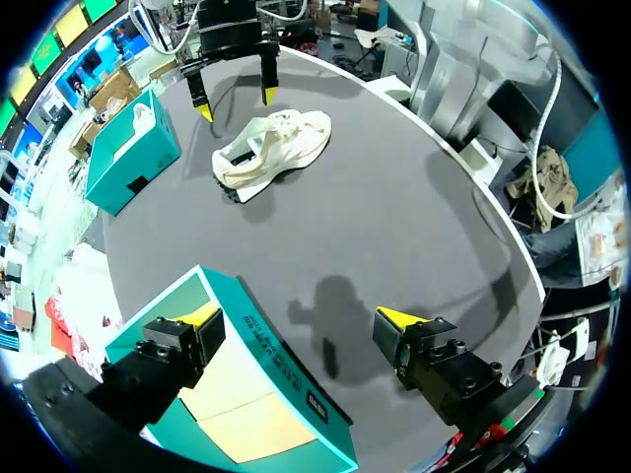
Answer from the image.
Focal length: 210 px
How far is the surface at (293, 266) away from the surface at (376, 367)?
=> 24.7 cm
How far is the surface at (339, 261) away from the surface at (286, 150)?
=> 23.7 cm
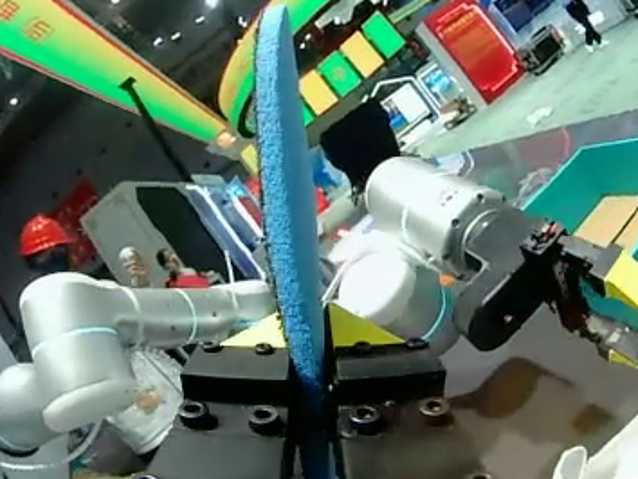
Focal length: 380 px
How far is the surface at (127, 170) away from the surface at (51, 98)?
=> 226.2 cm
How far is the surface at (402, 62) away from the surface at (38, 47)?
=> 746.7 cm
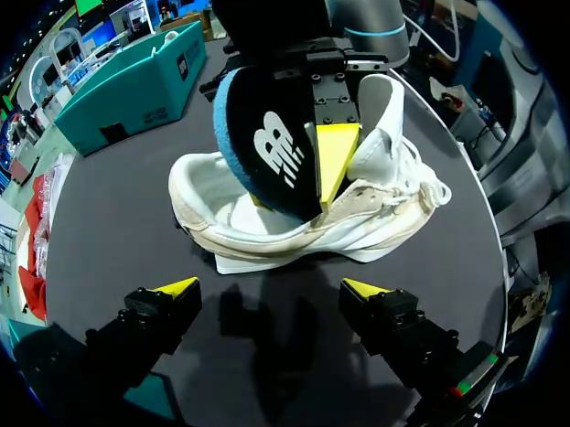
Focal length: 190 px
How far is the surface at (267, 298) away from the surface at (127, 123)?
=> 38.2 cm
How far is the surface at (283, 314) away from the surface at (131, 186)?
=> 28.1 cm
